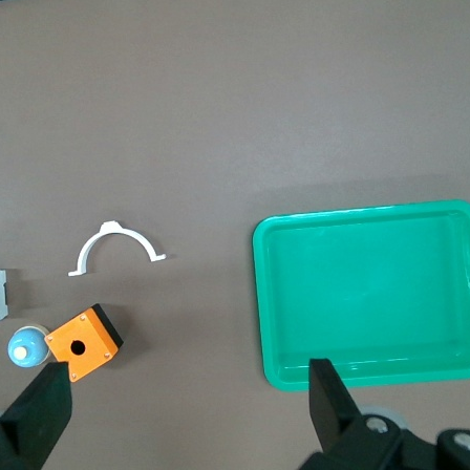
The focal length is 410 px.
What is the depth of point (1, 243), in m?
0.643
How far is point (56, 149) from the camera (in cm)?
63.4
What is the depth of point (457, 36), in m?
0.601
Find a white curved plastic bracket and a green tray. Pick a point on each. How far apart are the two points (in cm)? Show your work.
White curved plastic bracket: pixel (110, 228), depth ≈ 62.0 cm
Green tray: pixel (376, 291), depth ≈ 61.6 cm
Gap across the image ≈ 41.5 cm
Depth gap = 62.0 - 61.6 = 0.4 cm
Distance = √(gap across the image² + depth gap²) = √(41.5² + 0.4²) = 41.5 cm
